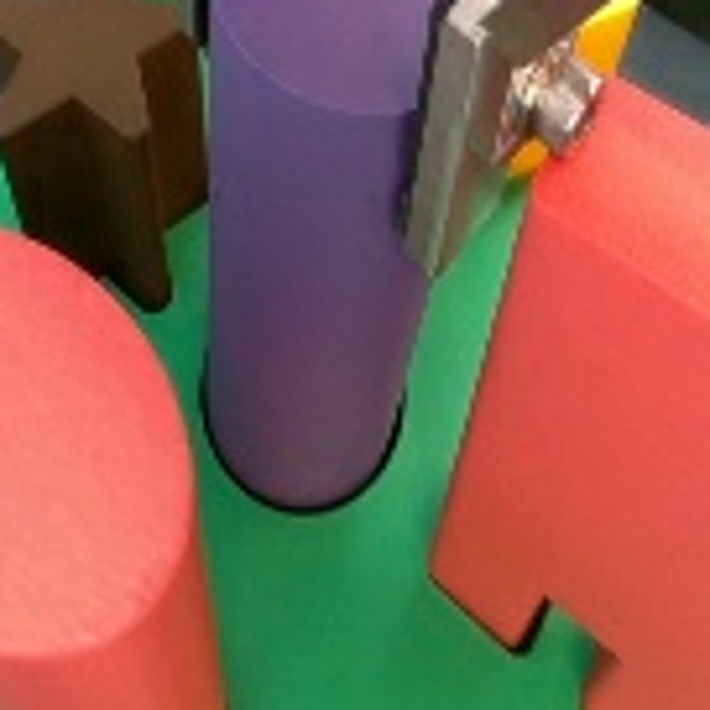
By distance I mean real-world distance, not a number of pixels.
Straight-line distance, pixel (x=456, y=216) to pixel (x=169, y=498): 0.061 m.
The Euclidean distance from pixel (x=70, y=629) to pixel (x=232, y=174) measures 0.079 m.
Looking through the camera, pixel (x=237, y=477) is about 0.200 m away.
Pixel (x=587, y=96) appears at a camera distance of 0.113 m.
